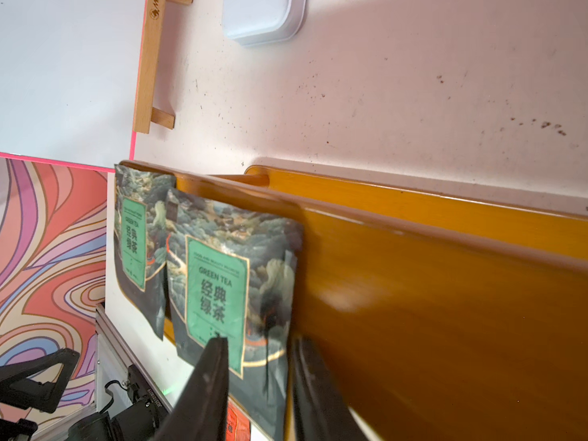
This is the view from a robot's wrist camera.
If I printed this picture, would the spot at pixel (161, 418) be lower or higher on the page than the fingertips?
lower
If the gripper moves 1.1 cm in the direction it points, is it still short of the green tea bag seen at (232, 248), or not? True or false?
true
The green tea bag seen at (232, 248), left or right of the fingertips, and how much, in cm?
left 1.4 cm
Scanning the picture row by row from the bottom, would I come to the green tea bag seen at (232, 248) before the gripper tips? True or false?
false
